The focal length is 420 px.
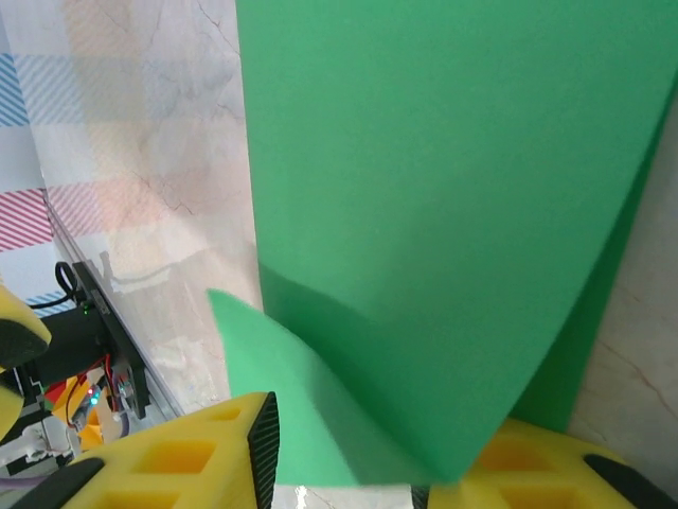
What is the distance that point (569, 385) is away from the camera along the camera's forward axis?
0.219ft

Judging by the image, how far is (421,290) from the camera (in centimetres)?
8.0

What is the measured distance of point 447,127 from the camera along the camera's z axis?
0.069 meters

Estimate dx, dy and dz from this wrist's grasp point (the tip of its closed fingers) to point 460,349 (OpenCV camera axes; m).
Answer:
(0.021, -0.018, -0.017)

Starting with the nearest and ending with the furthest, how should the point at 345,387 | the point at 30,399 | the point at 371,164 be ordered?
the point at 371,164 < the point at 345,387 < the point at 30,399

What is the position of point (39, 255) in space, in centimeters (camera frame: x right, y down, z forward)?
(-45.2, -0.2, 63.3)

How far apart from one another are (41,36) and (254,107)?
0.315 meters

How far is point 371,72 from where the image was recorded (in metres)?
0.080

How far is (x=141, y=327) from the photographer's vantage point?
1.011ft

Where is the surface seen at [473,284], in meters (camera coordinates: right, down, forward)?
(0.024, 0.005, 0.071)

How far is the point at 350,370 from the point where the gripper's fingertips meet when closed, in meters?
0.013

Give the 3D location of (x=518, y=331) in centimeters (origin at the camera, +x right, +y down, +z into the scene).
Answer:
(3.0, 1.2, 6.7)

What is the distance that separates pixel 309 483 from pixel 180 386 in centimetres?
15.8

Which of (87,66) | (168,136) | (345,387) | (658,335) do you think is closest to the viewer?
(658,335)

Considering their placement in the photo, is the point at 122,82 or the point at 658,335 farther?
the point at 122,82

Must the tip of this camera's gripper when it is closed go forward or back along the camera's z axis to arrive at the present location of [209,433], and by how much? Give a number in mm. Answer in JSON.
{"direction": "back", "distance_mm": 22}

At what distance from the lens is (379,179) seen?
8.4cm

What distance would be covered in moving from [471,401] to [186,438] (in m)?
0.050

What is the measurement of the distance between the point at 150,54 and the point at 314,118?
0.109 m

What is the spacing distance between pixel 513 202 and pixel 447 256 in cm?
1.6

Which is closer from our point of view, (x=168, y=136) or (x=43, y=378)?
(x=168, y=136)

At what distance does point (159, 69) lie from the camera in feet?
0.533

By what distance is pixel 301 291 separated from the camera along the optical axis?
11.7cm

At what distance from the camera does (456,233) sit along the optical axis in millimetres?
72

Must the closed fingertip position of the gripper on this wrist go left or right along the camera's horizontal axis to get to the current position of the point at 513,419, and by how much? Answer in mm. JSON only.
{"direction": "right", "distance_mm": 31}

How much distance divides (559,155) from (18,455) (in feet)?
4.912

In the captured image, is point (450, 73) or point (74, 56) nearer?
point (450, 73)
